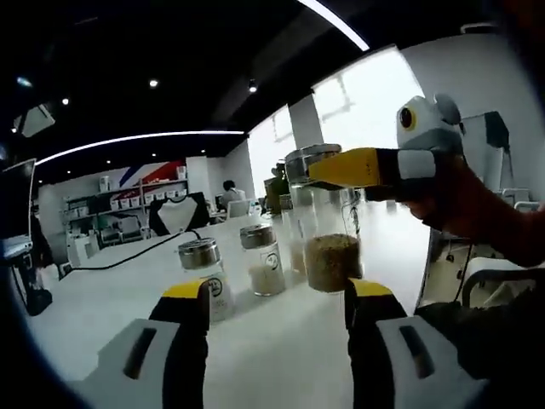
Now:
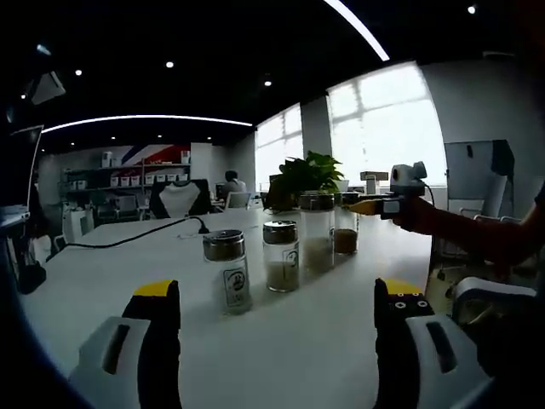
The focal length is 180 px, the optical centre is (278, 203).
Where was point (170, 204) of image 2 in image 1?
[169, 221]
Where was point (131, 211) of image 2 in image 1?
[134, 232]
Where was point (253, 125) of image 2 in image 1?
[244, 133]
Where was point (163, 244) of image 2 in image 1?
[160, 260]
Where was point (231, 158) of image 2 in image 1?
[227, 168]
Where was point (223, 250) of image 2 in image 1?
[198, 257]
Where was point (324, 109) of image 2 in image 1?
[312, 107]
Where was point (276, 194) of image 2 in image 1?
[271, 198]
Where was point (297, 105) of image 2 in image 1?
[285, 106]
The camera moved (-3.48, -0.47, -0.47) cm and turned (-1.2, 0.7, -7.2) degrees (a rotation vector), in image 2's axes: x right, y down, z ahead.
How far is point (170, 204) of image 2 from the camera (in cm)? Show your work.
Match in image 1: (169, 221)
Lens distortion: too large to triangulate
Estimated depth: about 107.5 cm
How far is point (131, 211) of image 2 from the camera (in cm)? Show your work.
Match in image 1: (134, 232)
Lens distortion: too large to triangulate
Estimated depth: about 306.7 cm
